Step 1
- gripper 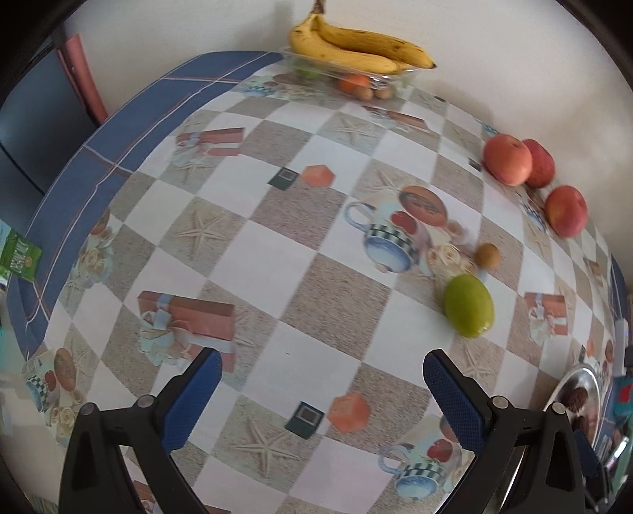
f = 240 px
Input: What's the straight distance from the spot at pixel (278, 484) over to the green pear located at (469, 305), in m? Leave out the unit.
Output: 0.190
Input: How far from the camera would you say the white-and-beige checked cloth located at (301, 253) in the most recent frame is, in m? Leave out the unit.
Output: 0.186
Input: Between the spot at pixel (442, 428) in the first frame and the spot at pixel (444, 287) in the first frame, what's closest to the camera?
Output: spot at pixel (442, 428) in the first frame
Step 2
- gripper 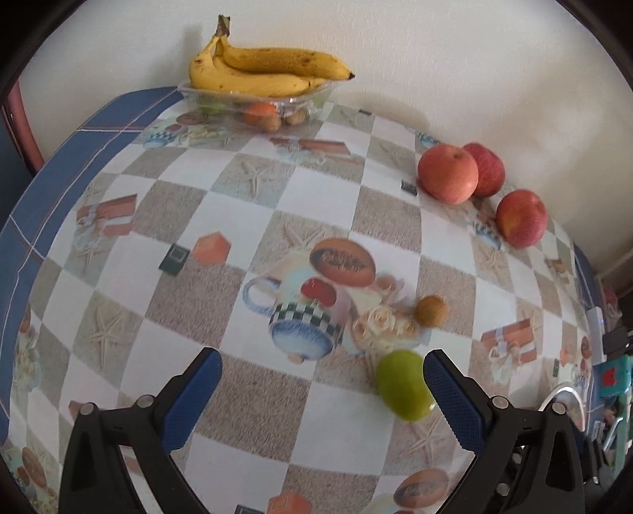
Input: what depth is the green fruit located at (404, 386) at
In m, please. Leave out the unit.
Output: 0.127
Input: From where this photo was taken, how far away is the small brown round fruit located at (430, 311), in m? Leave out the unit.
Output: 0.162
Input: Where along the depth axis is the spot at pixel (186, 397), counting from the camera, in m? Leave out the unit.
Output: 0.070
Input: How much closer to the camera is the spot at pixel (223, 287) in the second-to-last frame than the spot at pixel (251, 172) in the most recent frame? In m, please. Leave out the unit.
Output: 0.034
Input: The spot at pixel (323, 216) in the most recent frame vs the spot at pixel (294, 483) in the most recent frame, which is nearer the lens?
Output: spot at pixel (294, 483) in the most recent frame
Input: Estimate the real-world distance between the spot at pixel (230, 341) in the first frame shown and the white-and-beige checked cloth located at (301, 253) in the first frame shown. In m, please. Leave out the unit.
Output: 0.084
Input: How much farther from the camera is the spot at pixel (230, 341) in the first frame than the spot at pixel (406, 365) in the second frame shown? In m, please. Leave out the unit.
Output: 0.028
